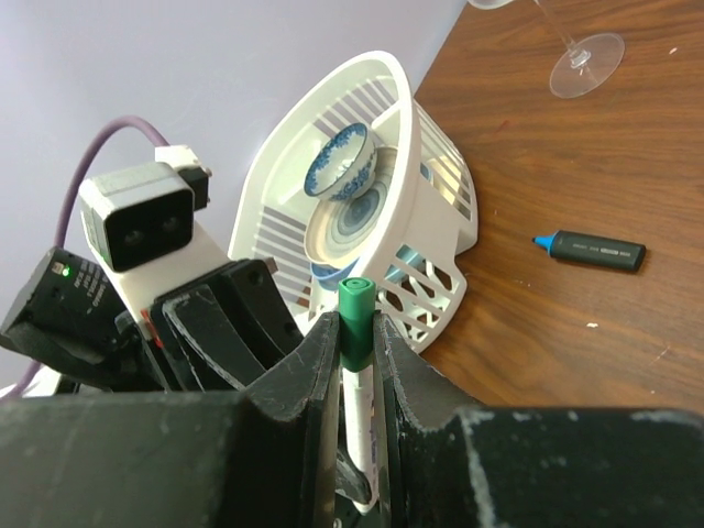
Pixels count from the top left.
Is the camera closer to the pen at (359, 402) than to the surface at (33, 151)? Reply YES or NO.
YES
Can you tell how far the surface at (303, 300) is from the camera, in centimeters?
65.3 cm
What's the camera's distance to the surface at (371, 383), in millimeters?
154 mm
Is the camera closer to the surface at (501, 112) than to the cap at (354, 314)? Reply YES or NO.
NO
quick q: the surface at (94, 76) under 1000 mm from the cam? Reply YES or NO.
YES
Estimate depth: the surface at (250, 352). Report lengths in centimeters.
20.3 cm
